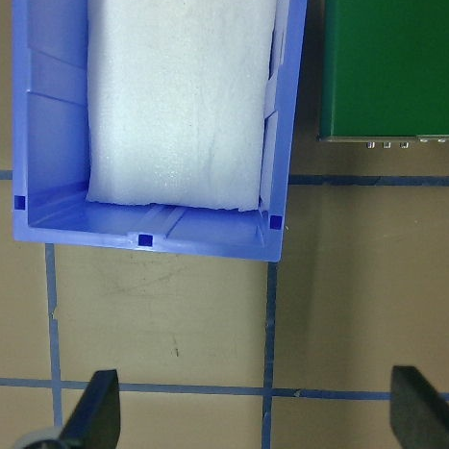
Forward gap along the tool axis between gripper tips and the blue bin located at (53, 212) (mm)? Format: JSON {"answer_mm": 211}
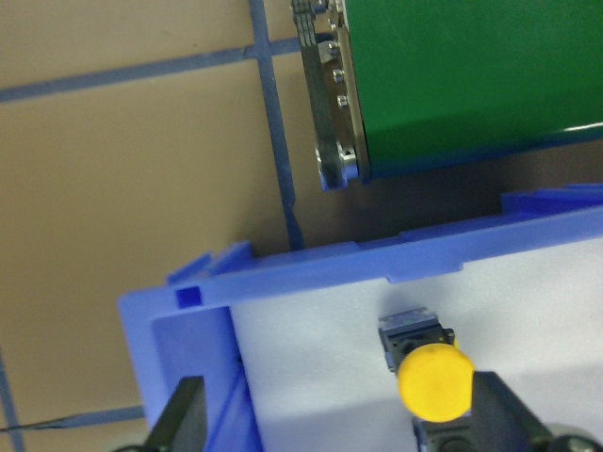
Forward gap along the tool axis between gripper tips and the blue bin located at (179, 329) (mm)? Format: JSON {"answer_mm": 54}
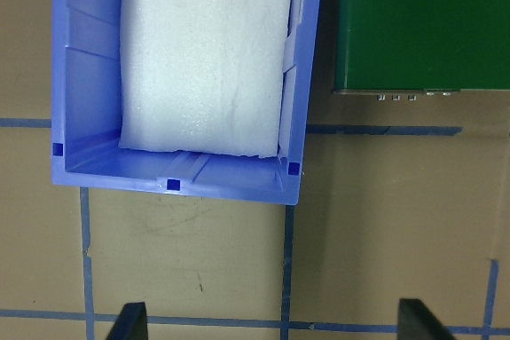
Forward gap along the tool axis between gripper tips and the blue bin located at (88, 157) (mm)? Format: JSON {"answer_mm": 211}
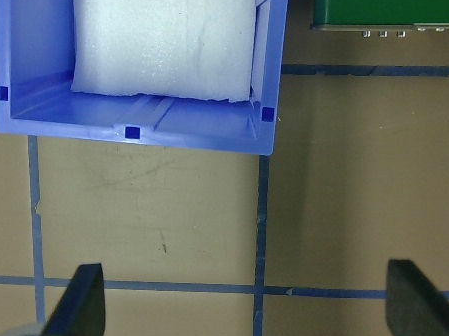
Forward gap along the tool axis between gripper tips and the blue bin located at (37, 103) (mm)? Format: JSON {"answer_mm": 213}
